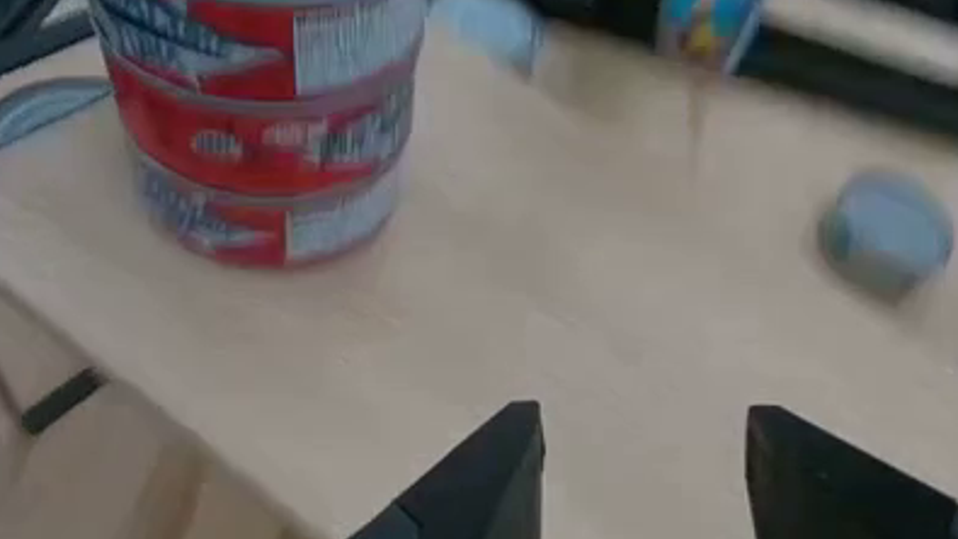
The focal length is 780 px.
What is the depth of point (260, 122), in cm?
19.3
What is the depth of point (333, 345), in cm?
23.1
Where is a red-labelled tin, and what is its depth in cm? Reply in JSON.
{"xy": [282, 149], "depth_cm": 20.1}
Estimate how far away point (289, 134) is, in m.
0.20
